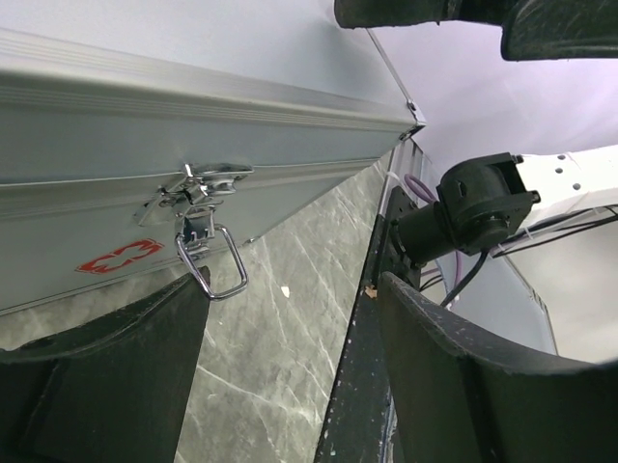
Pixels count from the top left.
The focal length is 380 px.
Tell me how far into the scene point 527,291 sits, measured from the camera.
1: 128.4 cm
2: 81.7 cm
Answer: 2
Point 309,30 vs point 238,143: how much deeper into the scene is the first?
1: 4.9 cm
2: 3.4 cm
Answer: 2
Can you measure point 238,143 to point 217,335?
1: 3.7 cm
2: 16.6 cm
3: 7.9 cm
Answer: 2
